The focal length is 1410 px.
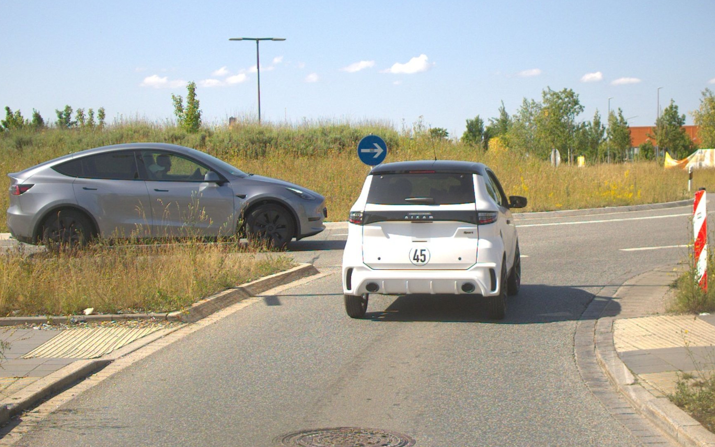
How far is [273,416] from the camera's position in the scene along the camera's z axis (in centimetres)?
849

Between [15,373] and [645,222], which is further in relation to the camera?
[645,222]

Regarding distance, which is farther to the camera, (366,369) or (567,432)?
(366,369)

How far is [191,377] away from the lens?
394 inches

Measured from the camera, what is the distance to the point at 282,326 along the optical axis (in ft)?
42.1

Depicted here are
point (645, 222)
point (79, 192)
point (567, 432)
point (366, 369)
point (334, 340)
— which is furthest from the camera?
point (645, 222)

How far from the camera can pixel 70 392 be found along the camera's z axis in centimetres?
941

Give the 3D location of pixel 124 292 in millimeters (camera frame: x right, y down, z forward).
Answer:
(-2233, 654, 13454)

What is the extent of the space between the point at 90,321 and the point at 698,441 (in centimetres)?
689

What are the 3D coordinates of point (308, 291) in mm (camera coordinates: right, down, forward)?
(-536, 732, 15370)

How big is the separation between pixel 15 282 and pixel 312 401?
5.21 meters

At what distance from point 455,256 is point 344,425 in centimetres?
474

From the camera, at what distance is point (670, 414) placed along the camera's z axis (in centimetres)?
808

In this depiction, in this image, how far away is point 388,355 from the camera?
1113 centimetres

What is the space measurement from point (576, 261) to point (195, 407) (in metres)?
10.2

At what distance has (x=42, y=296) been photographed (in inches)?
511

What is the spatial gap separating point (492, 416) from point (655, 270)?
8.85 meters

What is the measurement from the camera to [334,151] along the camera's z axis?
32723mm

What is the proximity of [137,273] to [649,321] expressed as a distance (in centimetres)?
484

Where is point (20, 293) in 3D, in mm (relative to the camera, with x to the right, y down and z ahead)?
(-3179, 652, 13230)

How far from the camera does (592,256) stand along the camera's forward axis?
18868 millimetres

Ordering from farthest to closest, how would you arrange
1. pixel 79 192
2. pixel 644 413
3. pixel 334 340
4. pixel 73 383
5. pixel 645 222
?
pixel 645 222 → pixel 79 192 → pixel 334 340 → pixel 73 383 → pixel 644 413
